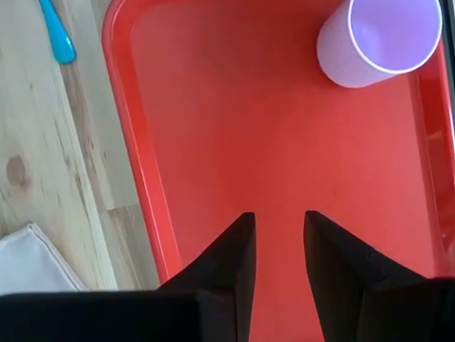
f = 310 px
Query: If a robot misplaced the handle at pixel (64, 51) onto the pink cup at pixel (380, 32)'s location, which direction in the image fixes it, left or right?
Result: left
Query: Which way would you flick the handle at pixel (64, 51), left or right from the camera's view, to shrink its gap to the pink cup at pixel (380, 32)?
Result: right
